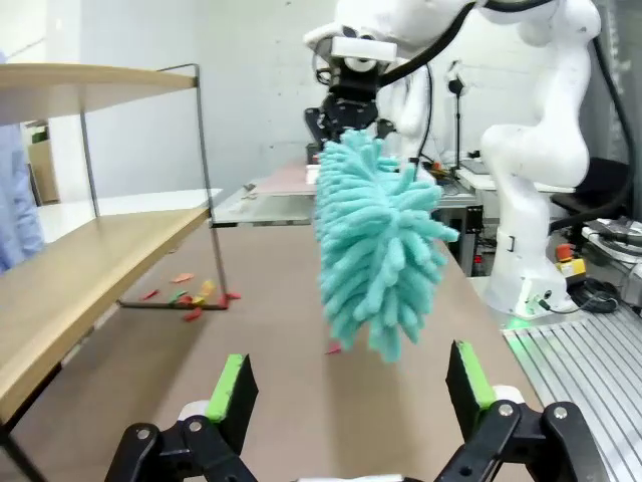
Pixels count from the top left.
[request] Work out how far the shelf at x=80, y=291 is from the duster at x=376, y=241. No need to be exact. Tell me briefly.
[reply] Approximately 0.24 meters.
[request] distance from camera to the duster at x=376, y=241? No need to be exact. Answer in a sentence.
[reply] I'd estimate 0.16 meters.
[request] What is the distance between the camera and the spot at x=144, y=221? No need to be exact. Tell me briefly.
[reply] Around 0.42 meters.
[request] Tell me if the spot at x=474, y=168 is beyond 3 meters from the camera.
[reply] No
